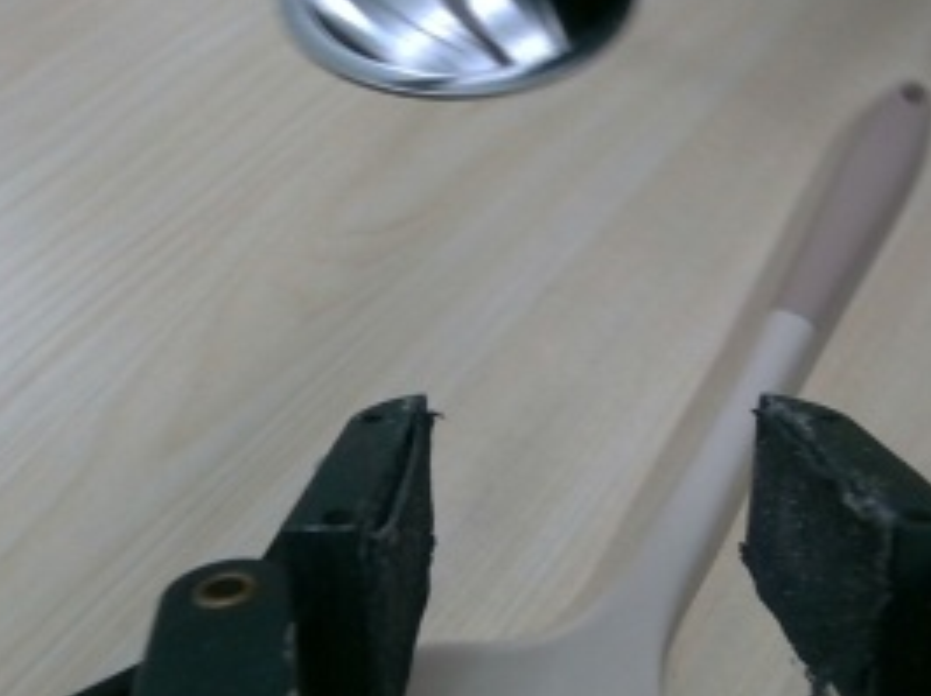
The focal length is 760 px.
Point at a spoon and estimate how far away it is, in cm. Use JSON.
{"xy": [442, 40], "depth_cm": 28.9}
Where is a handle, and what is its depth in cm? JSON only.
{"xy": [638, 613], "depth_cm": 18.8}
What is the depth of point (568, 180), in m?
0.260
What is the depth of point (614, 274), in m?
0.241
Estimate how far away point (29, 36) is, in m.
0.295
